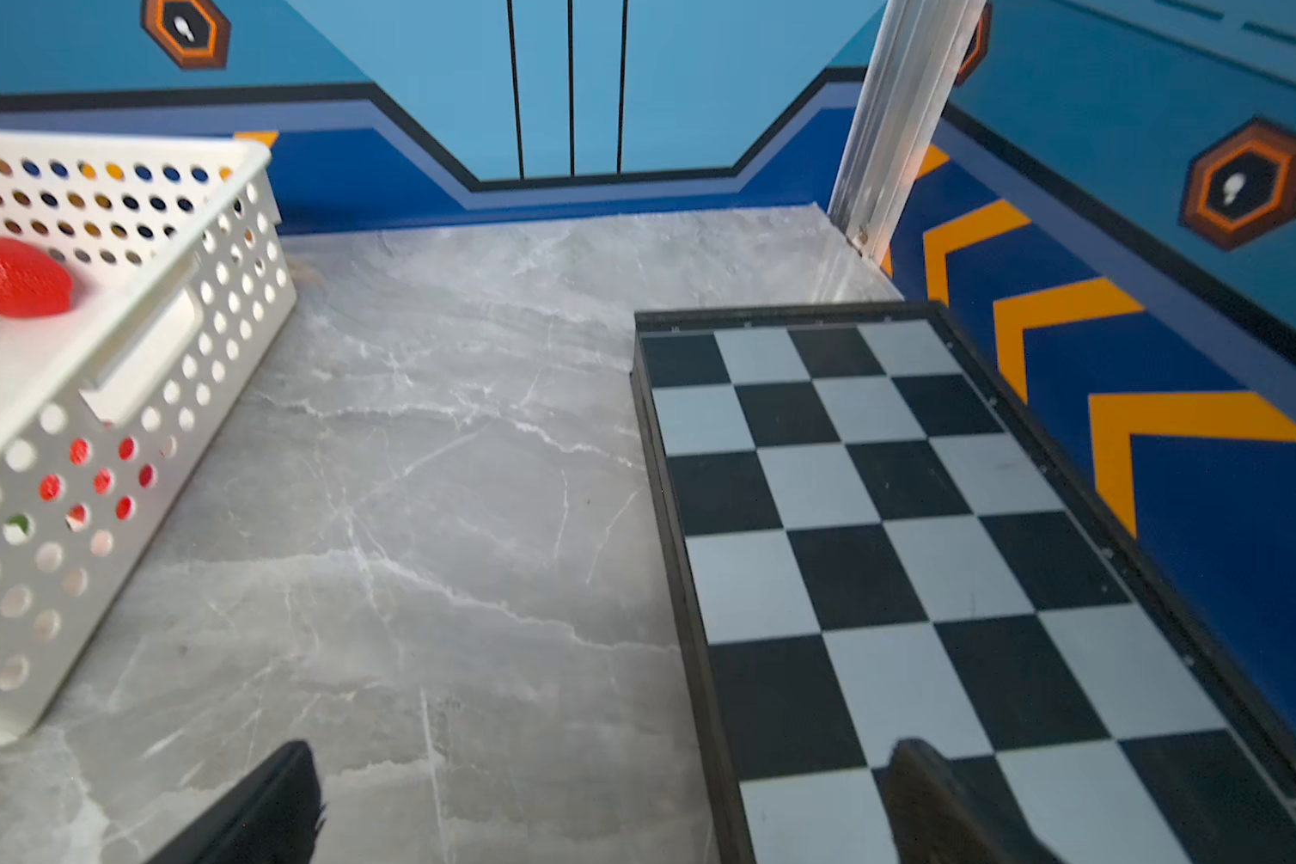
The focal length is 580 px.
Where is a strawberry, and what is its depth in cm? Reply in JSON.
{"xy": [21, 284], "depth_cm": 31.1}
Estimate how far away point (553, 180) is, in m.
0.428
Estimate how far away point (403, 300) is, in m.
0.346
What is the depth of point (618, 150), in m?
0.421
